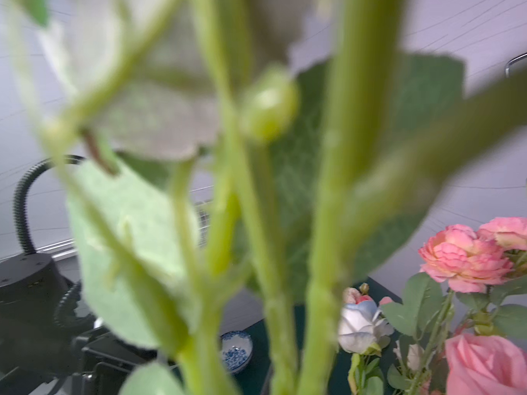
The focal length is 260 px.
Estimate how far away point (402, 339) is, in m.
0.283
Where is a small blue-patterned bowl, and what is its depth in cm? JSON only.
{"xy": [236, 351], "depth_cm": 74.7}
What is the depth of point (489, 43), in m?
0.535
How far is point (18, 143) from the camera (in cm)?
50.6
